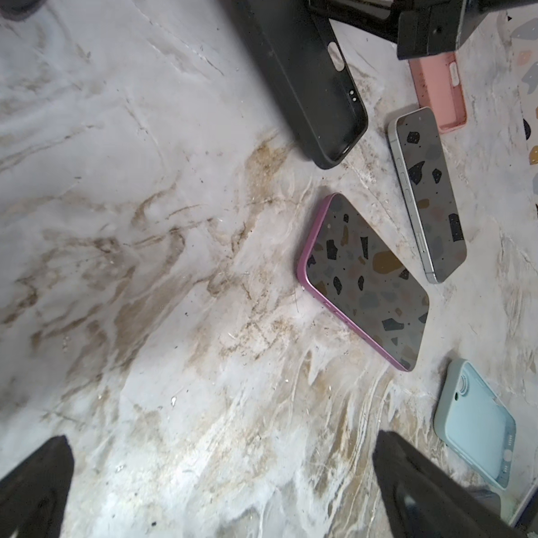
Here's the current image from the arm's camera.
**Question:** Which way, right or left, is the wrong direction to pan the camera to centre the silver phone at pixel <413, 133>? Return JSON.
**Answer:** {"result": "left"}

**Question:** If the robot was trying to centre the purple-rimmed phone at pixel <353, 274>, did its aim overshoot to the left? Return JSON.
**Answer:** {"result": "yes"}

